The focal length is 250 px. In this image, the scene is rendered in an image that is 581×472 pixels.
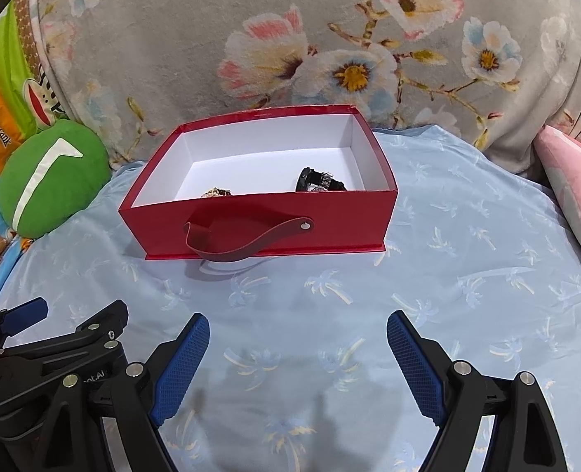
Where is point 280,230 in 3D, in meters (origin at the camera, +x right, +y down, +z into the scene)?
(-0.011, -0.006, 0.269)

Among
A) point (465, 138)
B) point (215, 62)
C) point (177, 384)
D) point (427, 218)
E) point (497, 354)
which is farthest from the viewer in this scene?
point (465, 138)

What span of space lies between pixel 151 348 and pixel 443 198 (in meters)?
0.472

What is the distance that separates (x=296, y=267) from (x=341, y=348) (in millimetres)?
111

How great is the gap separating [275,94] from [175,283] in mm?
401

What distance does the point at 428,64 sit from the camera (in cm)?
36.6

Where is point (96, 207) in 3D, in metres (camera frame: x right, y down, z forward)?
(-0.441, -0.071, 0.454)

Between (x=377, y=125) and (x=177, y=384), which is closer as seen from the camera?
(x=177, y=384)

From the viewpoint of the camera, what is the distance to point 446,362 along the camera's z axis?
0.069 meters

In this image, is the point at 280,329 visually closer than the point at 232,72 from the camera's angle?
Yes

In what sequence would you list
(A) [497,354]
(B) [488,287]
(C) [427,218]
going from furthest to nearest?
(C) [427,218]
(B) [488,287]
(A) [497,354]

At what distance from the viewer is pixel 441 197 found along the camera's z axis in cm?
37.8

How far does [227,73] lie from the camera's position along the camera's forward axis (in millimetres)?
418

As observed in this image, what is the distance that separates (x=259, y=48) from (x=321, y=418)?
541 mm

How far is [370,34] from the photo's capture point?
340 millimetres

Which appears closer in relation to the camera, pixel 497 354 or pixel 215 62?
pixel 497 354

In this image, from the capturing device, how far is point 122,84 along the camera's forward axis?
0.402 m

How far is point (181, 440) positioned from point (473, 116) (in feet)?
2.385

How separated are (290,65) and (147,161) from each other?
0.429 m

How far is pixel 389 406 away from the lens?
164 mm

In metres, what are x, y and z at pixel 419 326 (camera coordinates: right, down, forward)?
(0.128, 0.089, 0.219)

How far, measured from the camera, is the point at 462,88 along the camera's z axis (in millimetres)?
383

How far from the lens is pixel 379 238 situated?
0.968 ft
